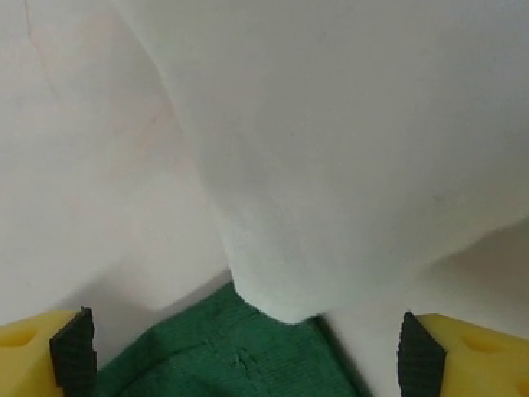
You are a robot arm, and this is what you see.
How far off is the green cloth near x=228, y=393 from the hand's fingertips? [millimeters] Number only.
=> 40
